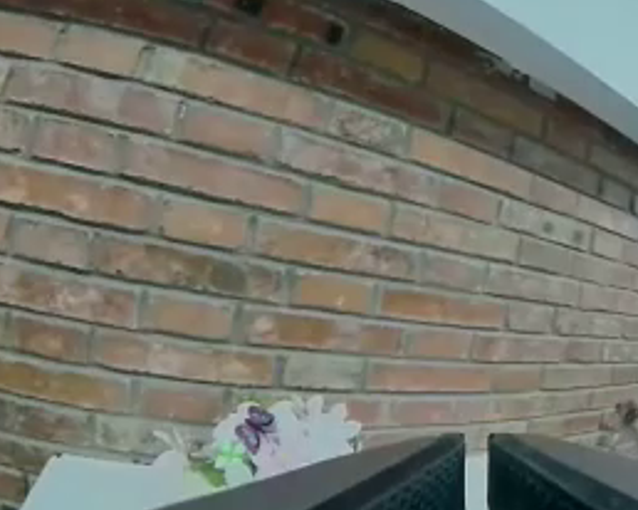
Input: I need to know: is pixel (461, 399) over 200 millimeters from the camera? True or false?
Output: True
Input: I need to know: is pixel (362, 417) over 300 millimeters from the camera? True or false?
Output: True
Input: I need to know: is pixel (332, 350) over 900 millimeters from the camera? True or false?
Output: False
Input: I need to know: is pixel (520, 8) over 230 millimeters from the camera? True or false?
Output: True
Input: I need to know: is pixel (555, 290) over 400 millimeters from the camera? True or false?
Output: True
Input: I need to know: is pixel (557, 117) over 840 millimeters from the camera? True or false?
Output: False
